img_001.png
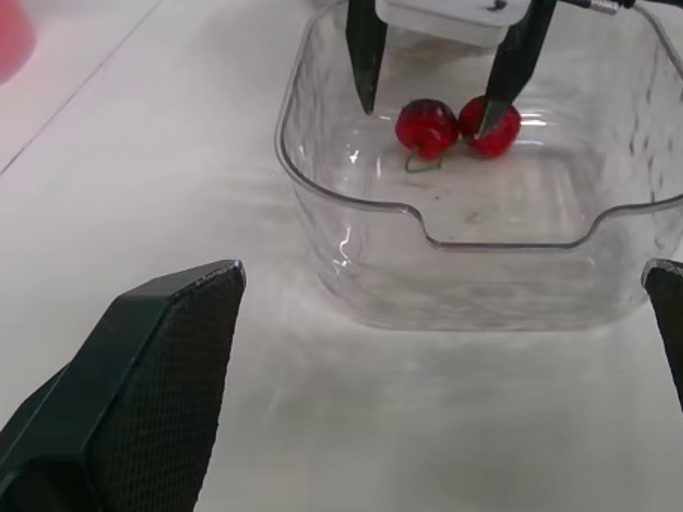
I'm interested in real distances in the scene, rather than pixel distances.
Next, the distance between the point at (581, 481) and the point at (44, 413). 17.6 centimeters.
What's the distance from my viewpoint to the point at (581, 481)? 18.9 centimeters.
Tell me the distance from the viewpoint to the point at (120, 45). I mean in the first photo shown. 41.8 centimeters.
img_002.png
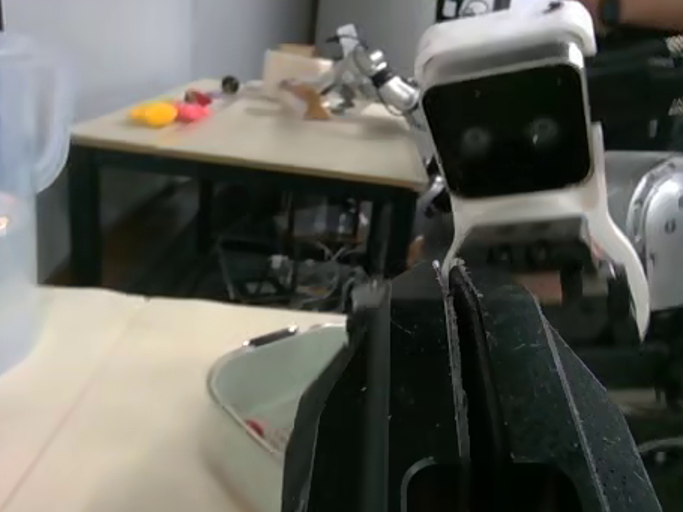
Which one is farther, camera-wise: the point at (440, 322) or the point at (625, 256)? The point at (625, 256).
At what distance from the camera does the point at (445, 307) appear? 7.6 centimeters.
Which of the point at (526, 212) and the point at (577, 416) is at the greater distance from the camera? The point at (526, 212).
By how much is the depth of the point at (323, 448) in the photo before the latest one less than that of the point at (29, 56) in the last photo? 26.3 centimeters.
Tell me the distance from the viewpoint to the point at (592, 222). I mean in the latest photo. 15.1 centimeters.
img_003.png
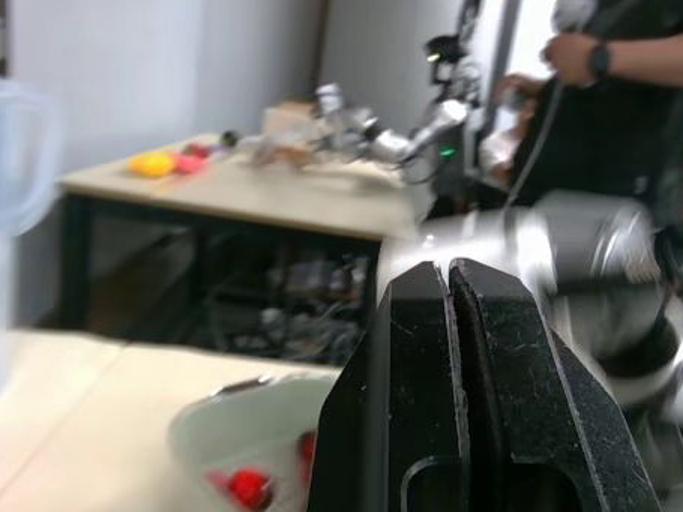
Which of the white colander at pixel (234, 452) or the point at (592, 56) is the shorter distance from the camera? The white colander at pixel (234, 452).
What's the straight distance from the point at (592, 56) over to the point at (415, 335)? 101.3 centimeters.
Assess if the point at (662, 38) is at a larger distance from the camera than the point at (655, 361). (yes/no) Yes.
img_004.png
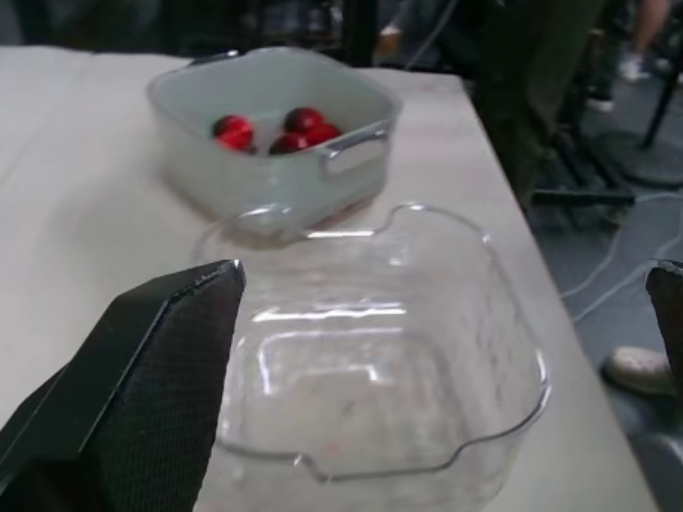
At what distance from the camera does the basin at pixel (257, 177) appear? 37.9 centimeters.
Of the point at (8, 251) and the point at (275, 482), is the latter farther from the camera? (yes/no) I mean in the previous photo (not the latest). No.
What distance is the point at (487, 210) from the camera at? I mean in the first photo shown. 27.4 centimeters.
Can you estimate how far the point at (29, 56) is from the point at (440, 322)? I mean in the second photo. 49.8 centimeters.
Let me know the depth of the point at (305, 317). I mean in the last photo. 35.9 centimeters.
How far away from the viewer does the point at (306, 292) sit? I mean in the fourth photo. 37.5 centimeters.
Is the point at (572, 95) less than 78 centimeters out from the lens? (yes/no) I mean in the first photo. Yes.
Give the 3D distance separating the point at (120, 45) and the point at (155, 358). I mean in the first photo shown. 40.5 centimeters.
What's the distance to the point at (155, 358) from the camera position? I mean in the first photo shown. 7.0 centimeters.
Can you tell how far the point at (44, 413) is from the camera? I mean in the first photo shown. 6.2 centimeters.
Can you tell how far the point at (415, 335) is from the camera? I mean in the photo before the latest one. 6.9 centimeters.
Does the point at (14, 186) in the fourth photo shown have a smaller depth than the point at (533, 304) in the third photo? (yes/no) No.
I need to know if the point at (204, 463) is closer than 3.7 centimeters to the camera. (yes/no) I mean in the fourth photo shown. No.
